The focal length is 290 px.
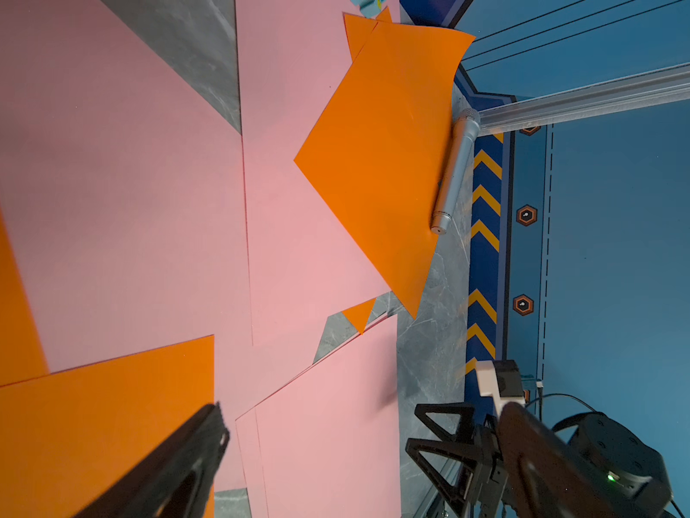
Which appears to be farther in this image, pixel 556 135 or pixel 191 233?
pixel 556 135

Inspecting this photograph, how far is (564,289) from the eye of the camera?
60.3cm

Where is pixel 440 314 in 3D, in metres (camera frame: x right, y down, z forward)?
(0.176, 0.094, 0.521)

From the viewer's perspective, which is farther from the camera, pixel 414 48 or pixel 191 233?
pixel 414 48

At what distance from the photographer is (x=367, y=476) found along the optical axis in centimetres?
35.1

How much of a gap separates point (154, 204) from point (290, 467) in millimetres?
222

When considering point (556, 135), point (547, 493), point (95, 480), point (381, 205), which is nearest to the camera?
point (547, 493)

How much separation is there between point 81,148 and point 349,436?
31.7 centimetres

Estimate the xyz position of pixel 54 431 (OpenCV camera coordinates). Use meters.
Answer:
(-0.133, 0.074, 0.143)

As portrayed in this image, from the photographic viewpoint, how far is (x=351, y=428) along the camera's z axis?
323 millimetres

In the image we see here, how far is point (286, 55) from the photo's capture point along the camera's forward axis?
9.07 inches

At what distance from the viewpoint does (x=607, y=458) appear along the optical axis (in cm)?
25.8

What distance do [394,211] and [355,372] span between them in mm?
189

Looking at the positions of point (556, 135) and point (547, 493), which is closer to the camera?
point (547, 493)

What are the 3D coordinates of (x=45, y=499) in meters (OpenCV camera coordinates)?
(-0.135, 0.102, 0.142)

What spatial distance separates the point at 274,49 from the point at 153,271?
0.172 meters

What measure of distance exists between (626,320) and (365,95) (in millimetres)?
647

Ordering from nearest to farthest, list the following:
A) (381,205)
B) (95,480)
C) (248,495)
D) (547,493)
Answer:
(547,493) → (95,480) → (248,495) → (381,205)

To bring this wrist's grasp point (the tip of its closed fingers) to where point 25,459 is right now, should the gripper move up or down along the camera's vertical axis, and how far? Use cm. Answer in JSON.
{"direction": "down", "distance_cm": 3.3}

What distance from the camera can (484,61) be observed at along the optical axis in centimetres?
50.1

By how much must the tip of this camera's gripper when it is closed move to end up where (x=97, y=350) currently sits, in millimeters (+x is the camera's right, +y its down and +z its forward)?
(-129, -7, 58)

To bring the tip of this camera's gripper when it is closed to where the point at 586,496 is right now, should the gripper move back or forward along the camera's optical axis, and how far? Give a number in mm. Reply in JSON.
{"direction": "back", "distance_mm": 34}

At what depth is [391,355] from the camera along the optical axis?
0.385 m

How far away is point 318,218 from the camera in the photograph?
26.6 cm

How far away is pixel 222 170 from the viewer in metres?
0.196

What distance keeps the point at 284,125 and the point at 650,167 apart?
698 millimetres

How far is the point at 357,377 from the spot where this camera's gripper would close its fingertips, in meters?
0.242
